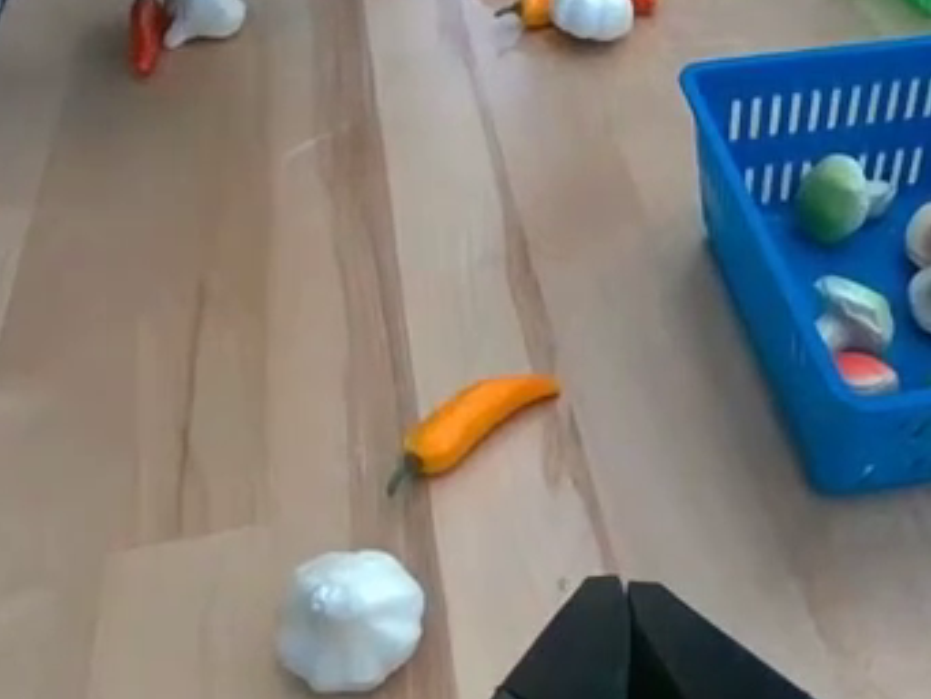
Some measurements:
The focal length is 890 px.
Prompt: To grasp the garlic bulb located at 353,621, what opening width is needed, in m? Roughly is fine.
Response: About 0.03 m.

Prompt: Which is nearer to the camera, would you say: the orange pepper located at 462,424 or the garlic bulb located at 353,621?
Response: The garlic bulb.

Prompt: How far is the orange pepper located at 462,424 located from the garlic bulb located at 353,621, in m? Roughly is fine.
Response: About 0.07 m.

